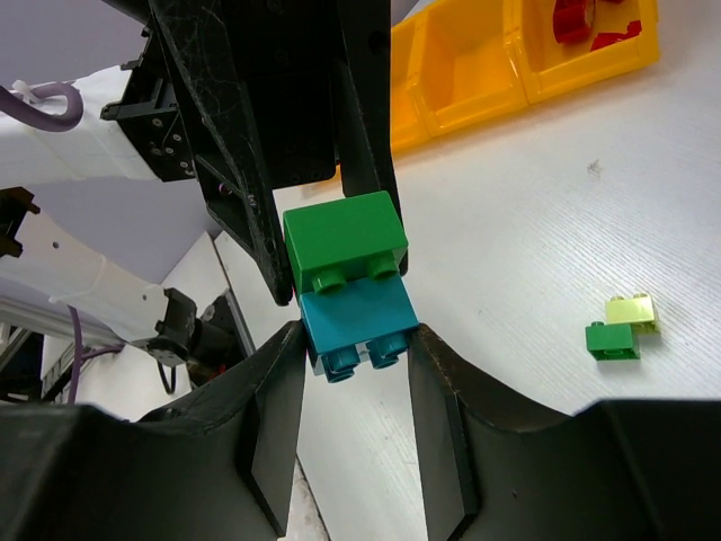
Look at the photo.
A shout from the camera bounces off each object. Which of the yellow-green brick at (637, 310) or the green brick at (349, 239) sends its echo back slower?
the yellow-green brick
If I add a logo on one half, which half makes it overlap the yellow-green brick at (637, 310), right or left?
right
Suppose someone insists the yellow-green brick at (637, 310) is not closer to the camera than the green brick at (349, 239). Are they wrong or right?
right
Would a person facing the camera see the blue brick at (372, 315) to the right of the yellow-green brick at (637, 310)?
yes
